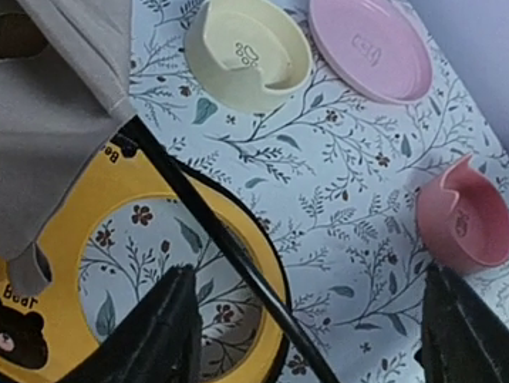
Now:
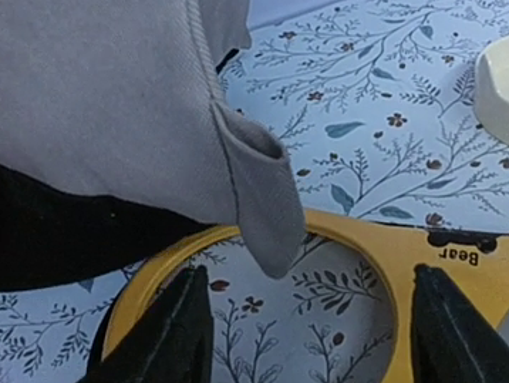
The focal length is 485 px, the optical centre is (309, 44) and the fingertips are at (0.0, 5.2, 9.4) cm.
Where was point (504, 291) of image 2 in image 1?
[124, 190]
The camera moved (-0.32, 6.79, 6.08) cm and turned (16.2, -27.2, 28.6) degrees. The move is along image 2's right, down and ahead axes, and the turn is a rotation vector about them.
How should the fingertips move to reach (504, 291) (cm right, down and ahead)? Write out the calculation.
In image 1: (124, 190)
Lens distortion: too large to triangulate
Depth by eye ≈ 19.6 cm
Right of the camera ≈ 9.2 cm
Down from the camera ≈ 11.6 cm
From the fingertips = (right, down, depth) − fingertips = (9.2, 11.6, 19.6) − (0.0, 5.2, 9.4) = (9.2, 6.4, 10.2) cm
Would closing now pinch that exact spot? no
